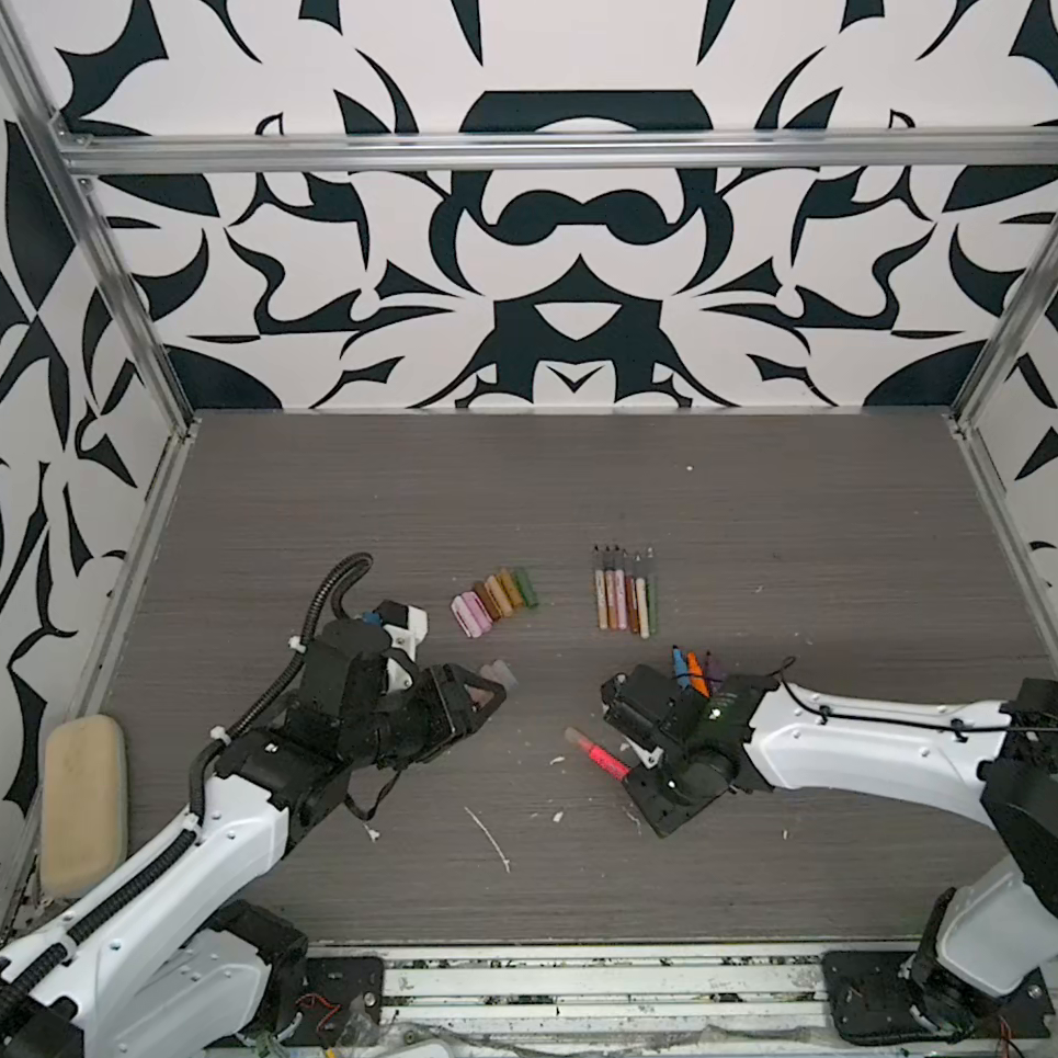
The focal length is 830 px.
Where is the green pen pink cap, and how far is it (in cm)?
(653, 595), 102.4 cm
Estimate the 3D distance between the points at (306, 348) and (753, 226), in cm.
63.1
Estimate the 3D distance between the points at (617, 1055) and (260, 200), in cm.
98.5
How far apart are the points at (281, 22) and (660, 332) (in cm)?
59.9
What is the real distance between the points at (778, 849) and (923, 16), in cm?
86.6
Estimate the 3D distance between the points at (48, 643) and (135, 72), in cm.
64.4
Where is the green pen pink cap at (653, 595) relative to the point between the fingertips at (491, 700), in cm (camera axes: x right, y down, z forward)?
18.8, -7.9, 20.2
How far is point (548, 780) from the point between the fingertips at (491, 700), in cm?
13.5
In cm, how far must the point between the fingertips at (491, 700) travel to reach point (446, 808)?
14.4
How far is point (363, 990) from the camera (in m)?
0.75
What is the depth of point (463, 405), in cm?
127.3
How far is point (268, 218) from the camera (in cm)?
103.1
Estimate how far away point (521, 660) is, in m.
0.97
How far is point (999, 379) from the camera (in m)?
1.19
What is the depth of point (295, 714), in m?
0.65
